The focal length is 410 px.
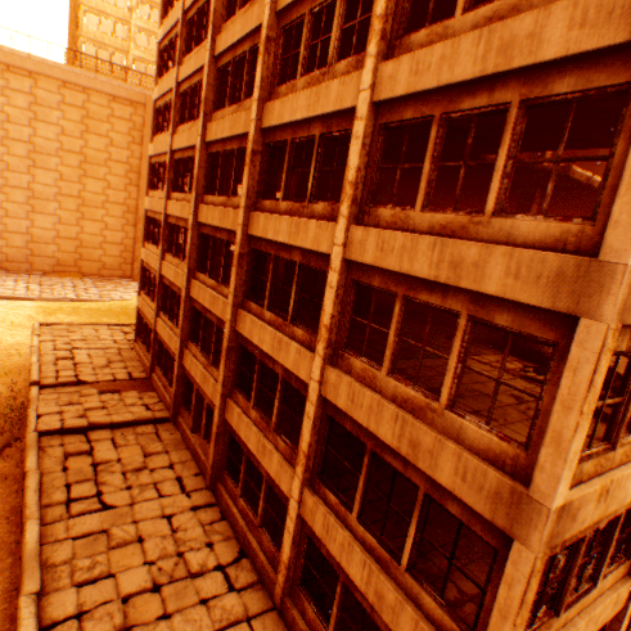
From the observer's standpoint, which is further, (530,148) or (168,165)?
(168,165)

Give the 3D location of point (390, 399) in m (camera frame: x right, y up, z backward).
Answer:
(1.36, -1.52, -7.48)

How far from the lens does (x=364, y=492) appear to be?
8.09m

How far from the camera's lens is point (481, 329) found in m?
16.8

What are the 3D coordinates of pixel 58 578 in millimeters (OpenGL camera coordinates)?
(-6265, -6428, -10112)

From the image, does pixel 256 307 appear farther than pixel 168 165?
No

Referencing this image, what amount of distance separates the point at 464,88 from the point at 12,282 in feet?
131

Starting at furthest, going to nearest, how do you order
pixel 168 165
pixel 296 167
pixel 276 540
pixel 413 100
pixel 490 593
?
pixel 168 165, pixel 296 167, pixel 276 540, pixel 413 100, pixel 490 593

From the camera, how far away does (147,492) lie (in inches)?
533

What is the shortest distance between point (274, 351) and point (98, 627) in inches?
281

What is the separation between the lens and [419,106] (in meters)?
7.03

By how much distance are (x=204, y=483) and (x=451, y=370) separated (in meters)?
11.2

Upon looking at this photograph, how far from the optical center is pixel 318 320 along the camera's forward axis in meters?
13.4

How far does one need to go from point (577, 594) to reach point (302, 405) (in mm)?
8687

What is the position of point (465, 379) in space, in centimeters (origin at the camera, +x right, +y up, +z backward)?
(357, -153, -974)

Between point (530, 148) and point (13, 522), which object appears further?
point (13, 522)

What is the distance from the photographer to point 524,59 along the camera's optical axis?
17.6 feet

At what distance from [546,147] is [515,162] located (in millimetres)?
5242

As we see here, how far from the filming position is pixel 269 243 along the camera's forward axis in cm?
1154

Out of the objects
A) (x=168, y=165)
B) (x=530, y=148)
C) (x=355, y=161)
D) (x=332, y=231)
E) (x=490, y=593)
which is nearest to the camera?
(x=490, y=593)

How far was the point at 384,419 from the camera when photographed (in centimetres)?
739

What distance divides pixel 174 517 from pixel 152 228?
53.6 ft

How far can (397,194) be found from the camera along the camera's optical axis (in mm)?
21717
